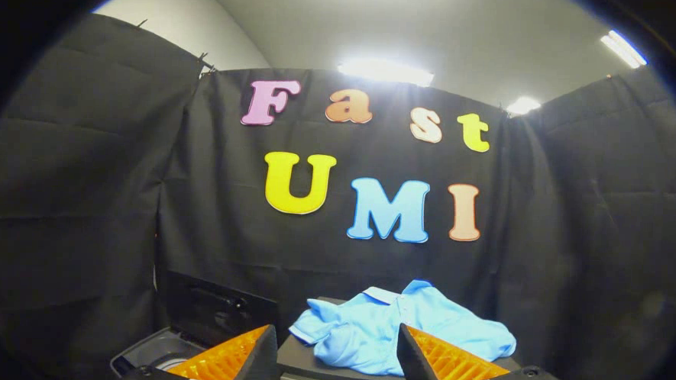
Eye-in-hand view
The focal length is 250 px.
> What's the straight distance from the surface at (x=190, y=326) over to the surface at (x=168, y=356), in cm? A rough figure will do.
16 centimeters
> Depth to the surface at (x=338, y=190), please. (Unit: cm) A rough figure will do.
113 centimeters
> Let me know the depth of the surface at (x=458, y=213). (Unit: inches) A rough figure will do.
41 inches
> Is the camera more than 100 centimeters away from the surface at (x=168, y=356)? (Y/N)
N
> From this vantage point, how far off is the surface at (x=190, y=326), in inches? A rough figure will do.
20 inches
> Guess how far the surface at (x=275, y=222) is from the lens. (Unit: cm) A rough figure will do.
108 centimeters
